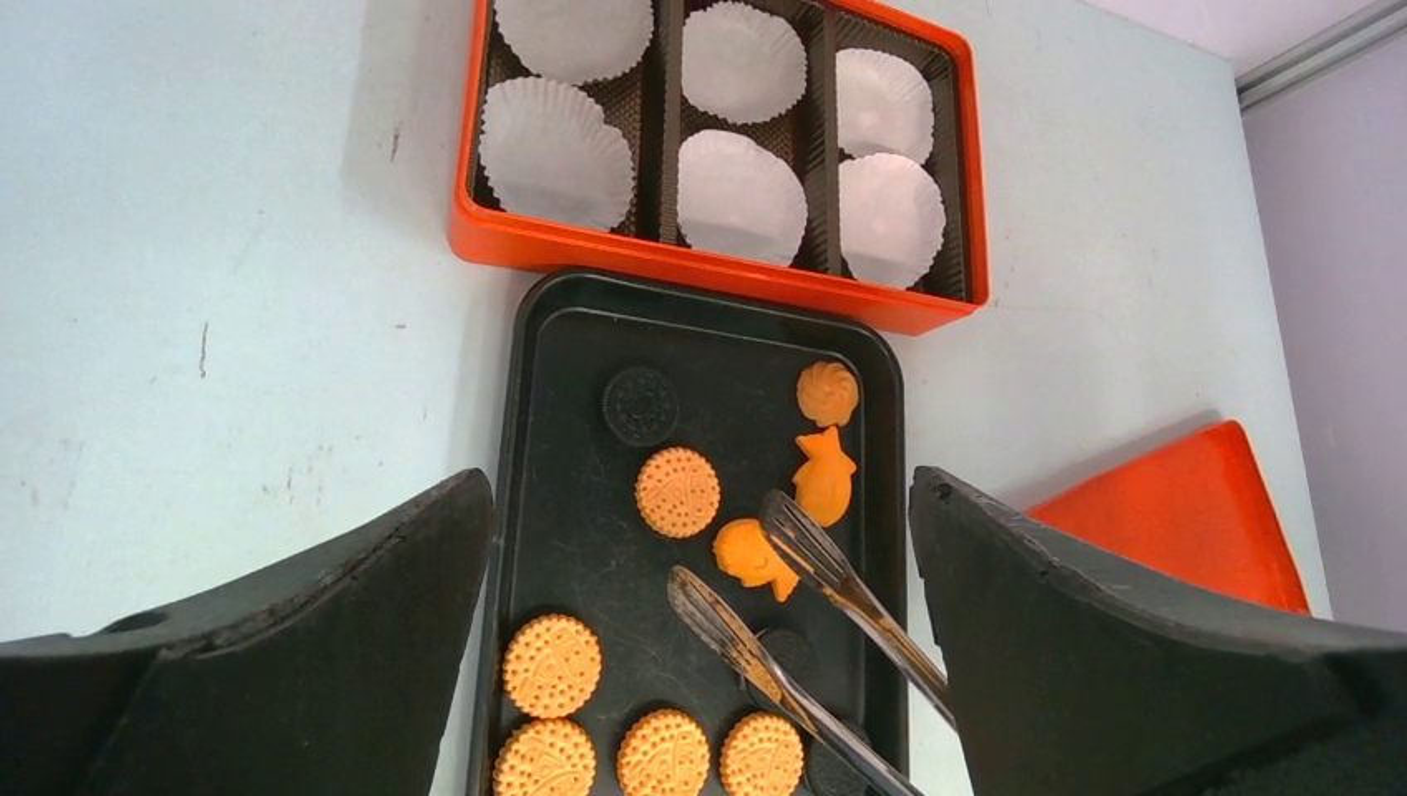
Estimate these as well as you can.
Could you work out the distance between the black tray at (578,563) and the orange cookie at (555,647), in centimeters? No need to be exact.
roughly 4 cm
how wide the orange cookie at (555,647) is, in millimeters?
roughly 47 mm
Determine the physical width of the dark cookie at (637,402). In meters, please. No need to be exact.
roughly 0.04 m
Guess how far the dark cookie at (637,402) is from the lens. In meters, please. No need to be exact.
roughly 0.39 m
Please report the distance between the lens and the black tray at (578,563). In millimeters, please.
roughly 370 mm
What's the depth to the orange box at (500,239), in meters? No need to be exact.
roughly 0.35 m
